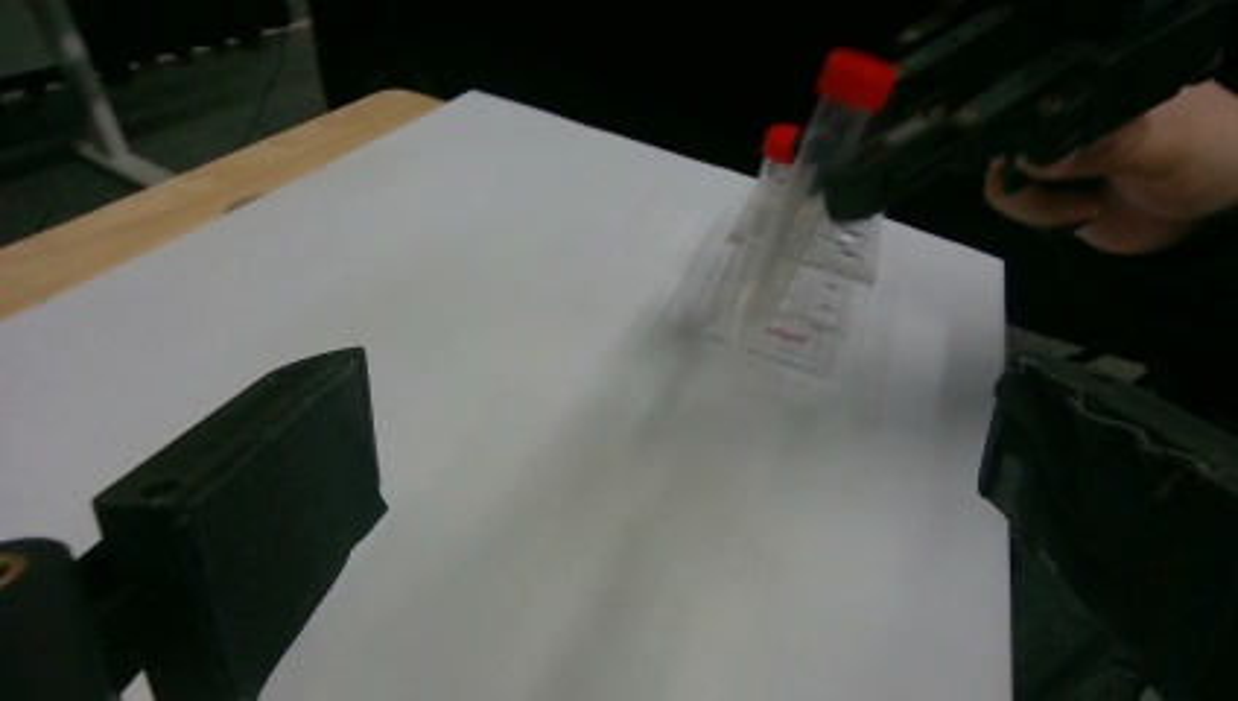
### need width of the red cap at [856, 80]
(Unit: inches) Leave out the unit.
0.8

### Tell me the distance from the camera to the red cap at [856, 80]. (Unit: inches) Leave out the unit.
7.5

